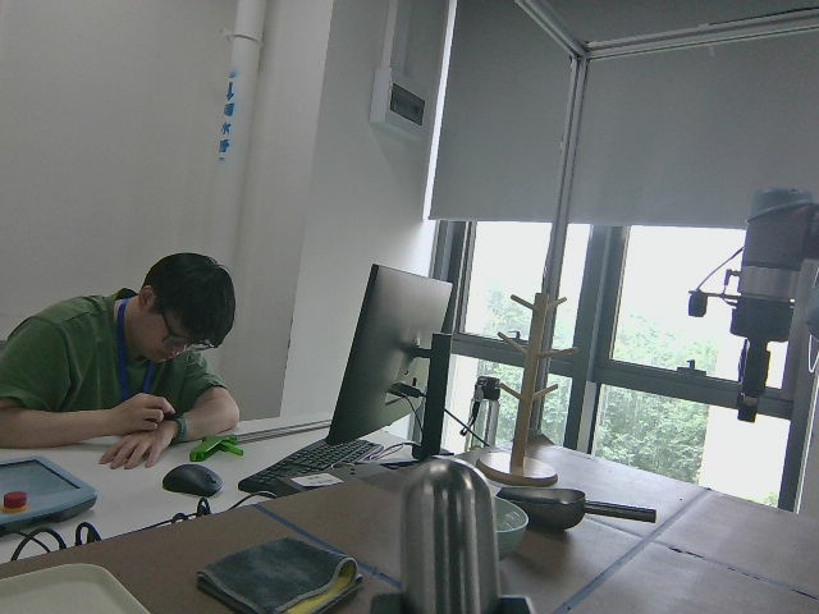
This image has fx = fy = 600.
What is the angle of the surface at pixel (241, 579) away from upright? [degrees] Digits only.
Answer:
86
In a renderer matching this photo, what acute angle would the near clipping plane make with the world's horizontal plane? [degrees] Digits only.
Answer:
89
